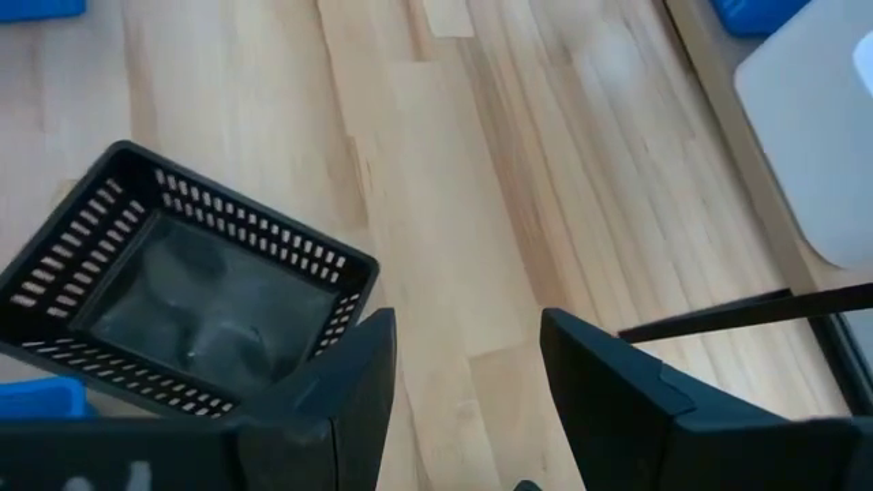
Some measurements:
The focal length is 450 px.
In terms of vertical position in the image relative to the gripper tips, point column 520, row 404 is further down.
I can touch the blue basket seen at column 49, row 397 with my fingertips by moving 17.9 cm to the left, 7.3 cm down and 6.2 cm forward.
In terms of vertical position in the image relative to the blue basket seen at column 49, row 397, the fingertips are further up.
